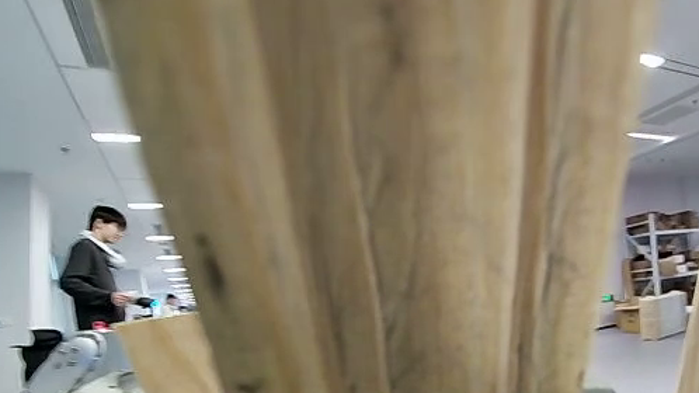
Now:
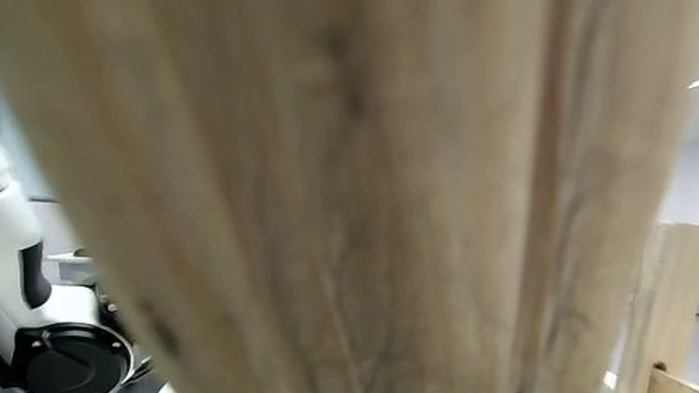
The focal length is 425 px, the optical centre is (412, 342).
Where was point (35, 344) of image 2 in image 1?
out of view
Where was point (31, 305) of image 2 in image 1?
out of view
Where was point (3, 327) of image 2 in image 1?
out of view
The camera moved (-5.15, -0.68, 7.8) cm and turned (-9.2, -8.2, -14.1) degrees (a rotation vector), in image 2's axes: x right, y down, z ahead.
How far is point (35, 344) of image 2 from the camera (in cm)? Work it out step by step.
Match in image 1: out of view, so can't triangulate
Depth by eye ≈ 34.4 cm
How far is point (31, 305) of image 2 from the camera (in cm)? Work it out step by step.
Match in image 1: out of view, so can't triangulate
Depth by eye ≈ 34.0 cm
